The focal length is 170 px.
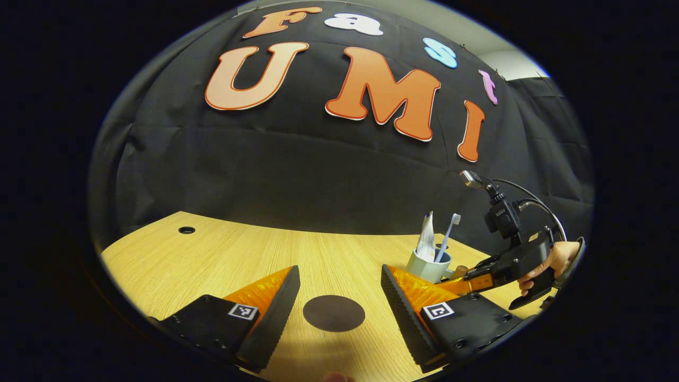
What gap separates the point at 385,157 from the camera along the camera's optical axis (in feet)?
1.593

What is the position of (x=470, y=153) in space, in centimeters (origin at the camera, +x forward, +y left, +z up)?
(52.9, -55.3, 19.0)

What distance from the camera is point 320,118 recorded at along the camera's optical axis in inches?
16.36

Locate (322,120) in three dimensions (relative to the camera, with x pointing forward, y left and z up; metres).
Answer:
(0.419, 0.046, 0.228)

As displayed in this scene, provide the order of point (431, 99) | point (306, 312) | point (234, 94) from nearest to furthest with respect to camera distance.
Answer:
point (306, 312)
point (234, 94)
point (431, 99)

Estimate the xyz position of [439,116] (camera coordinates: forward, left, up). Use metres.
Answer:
(0.460, -0.354, 0.310)

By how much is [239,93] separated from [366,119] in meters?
0.387

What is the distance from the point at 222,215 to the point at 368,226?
48.7 cm

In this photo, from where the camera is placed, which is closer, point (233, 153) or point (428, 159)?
point (233, 153)

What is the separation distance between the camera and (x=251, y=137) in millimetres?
398

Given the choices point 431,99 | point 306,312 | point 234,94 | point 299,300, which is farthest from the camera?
point 431,99

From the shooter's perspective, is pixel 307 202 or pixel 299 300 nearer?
pixel 299 300

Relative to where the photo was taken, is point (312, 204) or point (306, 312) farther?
point (312, 204)

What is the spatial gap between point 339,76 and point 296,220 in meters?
0.508

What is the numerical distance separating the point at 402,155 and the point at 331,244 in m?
0.372

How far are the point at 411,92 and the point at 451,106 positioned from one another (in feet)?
0.647

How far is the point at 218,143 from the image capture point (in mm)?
378

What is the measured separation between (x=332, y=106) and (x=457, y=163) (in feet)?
1.700

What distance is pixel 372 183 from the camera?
50.4cm

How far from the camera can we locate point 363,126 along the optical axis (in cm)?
44.4

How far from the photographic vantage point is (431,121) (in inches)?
18.24

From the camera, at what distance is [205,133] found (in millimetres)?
355

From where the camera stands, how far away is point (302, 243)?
42.7 centimetres
